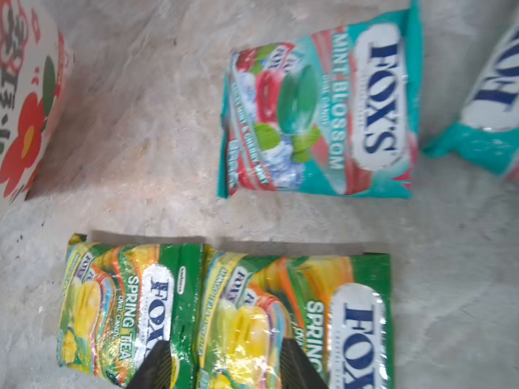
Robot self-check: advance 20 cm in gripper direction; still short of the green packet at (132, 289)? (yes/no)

No.

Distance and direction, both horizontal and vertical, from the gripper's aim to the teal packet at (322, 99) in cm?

Needs 7.5 cm to the right and 7.0 cm up to point at the teal packet at (322, 99).

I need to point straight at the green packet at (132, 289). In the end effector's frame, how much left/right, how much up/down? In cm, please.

To line the gripper up with the green packet at (132, 289) in its own frame, it should move 8.7 cm to the left and 9.0 cm down.

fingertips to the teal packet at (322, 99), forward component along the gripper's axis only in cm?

14.0 cm more.

